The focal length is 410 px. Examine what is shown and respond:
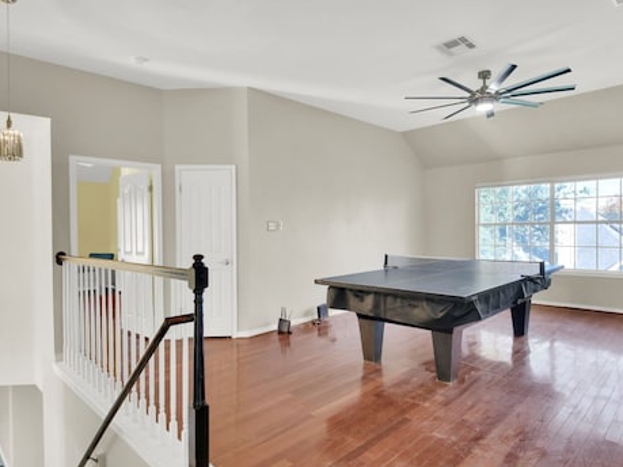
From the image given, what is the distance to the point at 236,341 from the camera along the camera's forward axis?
4639 mm

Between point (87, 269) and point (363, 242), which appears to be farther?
point (363, 242)

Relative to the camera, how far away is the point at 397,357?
155 inches

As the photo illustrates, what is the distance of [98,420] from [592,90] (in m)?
6.30

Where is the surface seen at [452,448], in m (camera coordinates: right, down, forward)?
(0.83, 1.27, 2.34)

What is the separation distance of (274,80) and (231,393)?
3266mm

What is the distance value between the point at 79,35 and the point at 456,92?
3962mm

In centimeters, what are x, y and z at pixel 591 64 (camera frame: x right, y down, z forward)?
(290, -175, 403)

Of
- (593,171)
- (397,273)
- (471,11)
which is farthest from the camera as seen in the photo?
(593,171)

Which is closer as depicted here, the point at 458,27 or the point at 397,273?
the point at 458,27

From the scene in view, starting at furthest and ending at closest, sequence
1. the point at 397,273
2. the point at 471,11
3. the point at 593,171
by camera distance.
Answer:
1. the point at 593,171
2. the point at 397,273
3. the point at 471,11

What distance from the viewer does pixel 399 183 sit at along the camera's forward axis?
719cm

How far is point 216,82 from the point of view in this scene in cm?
464

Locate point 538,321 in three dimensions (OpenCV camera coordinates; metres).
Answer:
(3.05, 1.18, 5.28)

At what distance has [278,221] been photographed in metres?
5.16

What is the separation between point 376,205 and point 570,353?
11.7ft

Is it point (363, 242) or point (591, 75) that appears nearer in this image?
point (591, 75)

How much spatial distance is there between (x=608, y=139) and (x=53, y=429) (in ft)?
24.7

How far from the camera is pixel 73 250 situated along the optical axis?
4.15m

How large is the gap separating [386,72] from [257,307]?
3054 mm

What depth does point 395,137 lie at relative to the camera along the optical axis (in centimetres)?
708

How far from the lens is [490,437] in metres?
2.44

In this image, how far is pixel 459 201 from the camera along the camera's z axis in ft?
24.2
